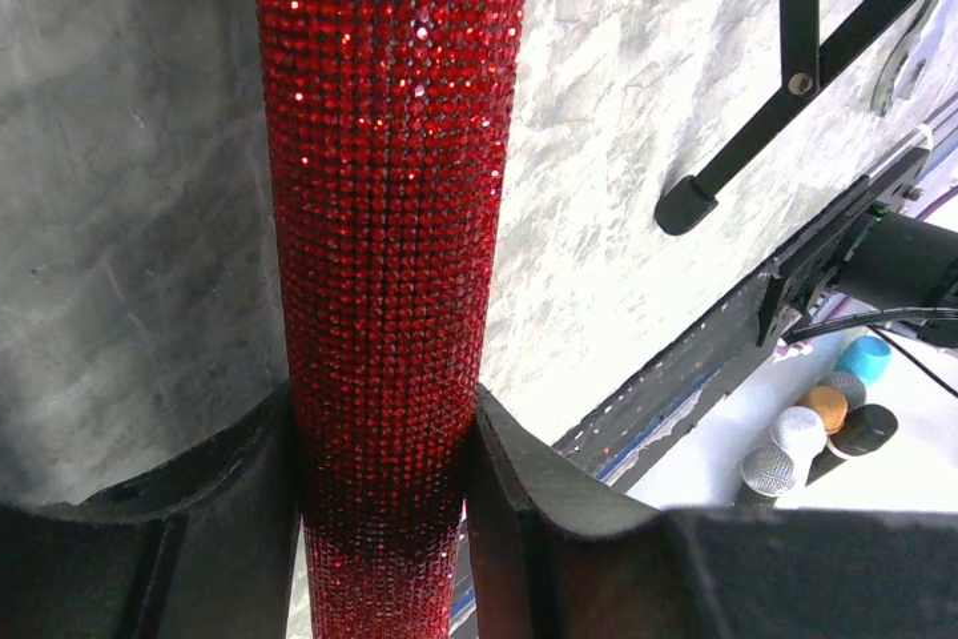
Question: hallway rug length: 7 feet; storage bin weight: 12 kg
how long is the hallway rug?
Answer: the hallway rug is 7 feet long.

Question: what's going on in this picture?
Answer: a dark gripper is holding a red rhinestone-covered cylinder over a grey marbled surface, with a black metal stand and some microphones off to the right.

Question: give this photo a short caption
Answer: gripper holding a sparkly red rhinestone handle

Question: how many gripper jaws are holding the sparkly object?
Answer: there are two jaws, one on each side.

